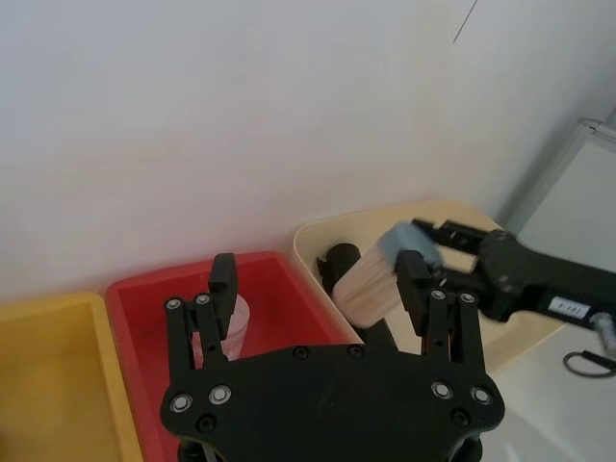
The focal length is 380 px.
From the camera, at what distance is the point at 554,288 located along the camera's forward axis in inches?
9.33

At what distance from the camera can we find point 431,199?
25.52 inches

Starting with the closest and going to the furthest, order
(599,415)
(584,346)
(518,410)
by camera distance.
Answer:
1. (518,410)
2. (599,415)
3. (584,346)

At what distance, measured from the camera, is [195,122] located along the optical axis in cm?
30.8

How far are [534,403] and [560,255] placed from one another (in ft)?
1.937

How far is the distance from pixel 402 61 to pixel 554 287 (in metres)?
0.282

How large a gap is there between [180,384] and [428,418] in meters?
0.068

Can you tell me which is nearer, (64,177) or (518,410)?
(64,177)

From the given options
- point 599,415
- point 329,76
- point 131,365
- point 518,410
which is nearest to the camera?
point 131,365

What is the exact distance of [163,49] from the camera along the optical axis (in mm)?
259

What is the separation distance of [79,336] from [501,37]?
23.39 inches

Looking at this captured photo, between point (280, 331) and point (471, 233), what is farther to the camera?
point (280, 331)

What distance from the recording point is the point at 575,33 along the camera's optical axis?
23.38 inches

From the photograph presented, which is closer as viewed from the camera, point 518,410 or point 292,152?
point 292,152

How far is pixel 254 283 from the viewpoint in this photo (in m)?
0.443

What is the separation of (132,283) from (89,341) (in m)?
0.066

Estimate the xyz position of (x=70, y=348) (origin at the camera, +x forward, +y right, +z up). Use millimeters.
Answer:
(344, -218, -108)

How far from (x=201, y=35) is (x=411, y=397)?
0.270 metres

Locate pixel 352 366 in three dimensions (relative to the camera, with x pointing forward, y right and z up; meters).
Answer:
(0.111, 0.013, -0.039)

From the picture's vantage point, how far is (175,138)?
1.004 feet

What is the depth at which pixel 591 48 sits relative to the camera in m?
0.669

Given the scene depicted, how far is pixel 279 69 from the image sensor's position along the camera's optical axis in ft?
1.061

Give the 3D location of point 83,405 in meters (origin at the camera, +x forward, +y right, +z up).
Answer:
(0.317, -0.190, -0.147)
